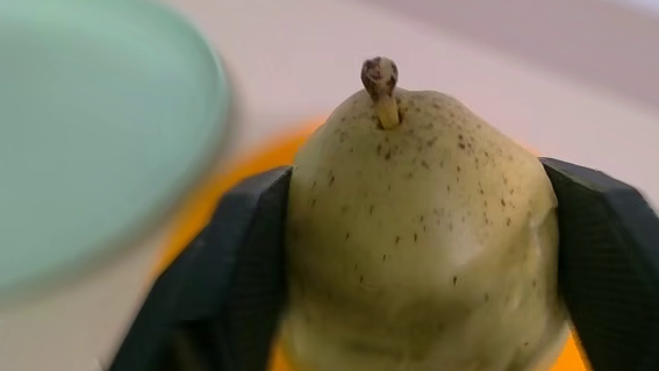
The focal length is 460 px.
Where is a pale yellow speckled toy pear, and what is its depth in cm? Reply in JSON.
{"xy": [424, 320], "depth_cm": 7.3}
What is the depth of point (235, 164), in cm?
20.8
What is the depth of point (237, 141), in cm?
22.1
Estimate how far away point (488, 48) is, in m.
0.34
